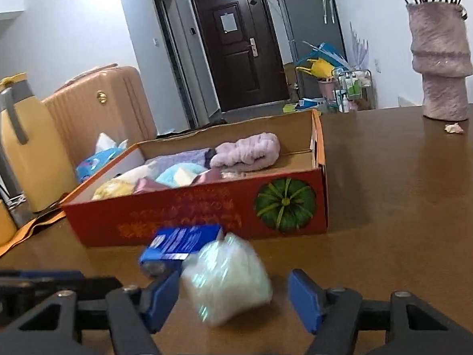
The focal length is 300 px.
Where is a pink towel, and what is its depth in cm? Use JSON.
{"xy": [254, 152], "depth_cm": 43.8}
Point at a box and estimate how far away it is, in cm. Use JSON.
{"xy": [252, 207], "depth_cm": 28.4}
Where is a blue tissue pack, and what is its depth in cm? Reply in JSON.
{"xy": [172, 245], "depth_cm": 28.5}
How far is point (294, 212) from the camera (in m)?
0.28
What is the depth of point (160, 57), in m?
3.08
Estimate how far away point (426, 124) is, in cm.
47.8
